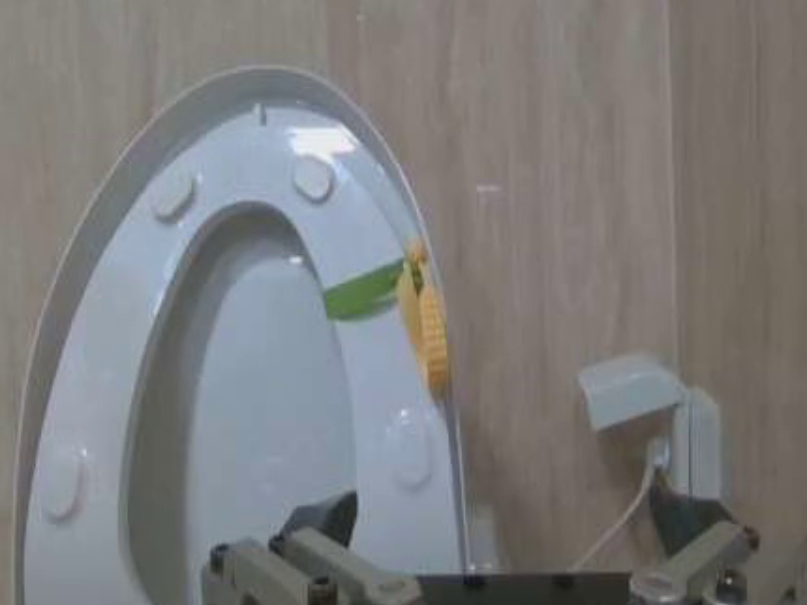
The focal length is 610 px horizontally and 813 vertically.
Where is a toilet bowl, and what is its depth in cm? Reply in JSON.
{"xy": [199, 403], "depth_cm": 57.8}
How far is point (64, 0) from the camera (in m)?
0.812
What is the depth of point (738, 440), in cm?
65.2
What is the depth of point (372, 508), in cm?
49.6
